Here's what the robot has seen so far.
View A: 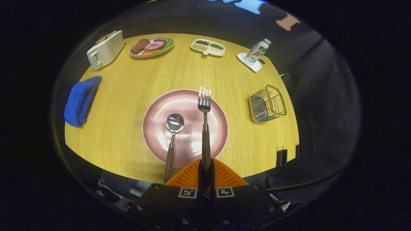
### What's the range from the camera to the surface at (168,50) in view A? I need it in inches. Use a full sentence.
The distance from the camera to the surface at (168,50) in view A is 12.8 inches.

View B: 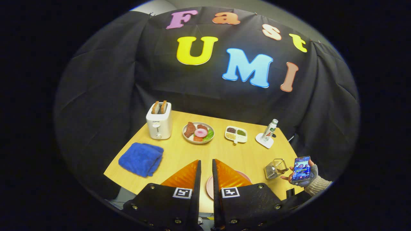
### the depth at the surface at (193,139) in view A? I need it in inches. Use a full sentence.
From where the picture was taken, the surface at (193,139) in view A is about 9.7 inches away.

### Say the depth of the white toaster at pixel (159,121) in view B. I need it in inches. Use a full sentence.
In camera coordinates, the white toaster at pixel (159,121) in view B has a depth of 18.5 inches.

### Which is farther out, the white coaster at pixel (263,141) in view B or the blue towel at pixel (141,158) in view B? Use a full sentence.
Comparing the white coaster at pixel (263,141) in view B with the blue towel at pixel (141,158) in view B, the object at greater depth is the white coaster.

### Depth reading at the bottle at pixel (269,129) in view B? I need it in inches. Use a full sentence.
From the look of it, the bottle at pixel (269,129) in view B is 24.7 inches from the camera.

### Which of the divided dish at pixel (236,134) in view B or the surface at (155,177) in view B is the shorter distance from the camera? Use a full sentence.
From the camera's viewpoint, the closer of the divided dish at pixel (236,134) in view B and the surface at (155,177) in view B is the surface at (155,177) in view B.

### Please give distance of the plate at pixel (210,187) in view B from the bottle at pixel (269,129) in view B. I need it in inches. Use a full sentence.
The 3D distance between the plate at pixel (210,187) in view B and the bottle at pixel (269,129) in view B comes to 21.7 inches.

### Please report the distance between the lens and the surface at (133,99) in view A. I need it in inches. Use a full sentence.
The distance between the lens and the surface at (133,99) in view A is 9.3 inches.

